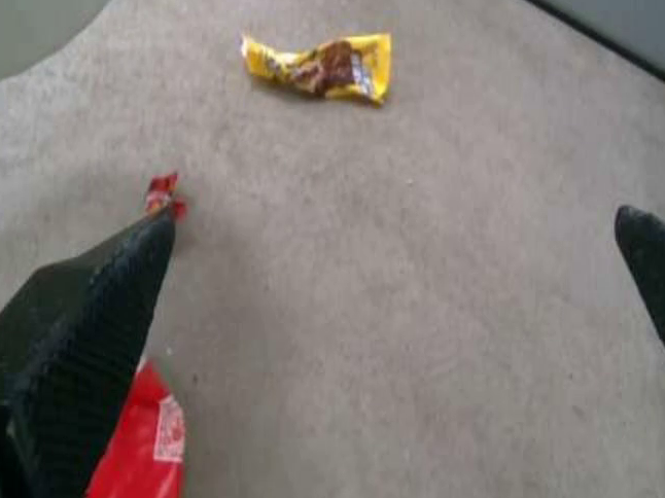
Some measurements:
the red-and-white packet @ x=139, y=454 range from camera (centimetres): 33.8
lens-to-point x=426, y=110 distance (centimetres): 70.4
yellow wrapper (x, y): x=318, y=66
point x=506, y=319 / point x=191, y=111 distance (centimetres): 38.9
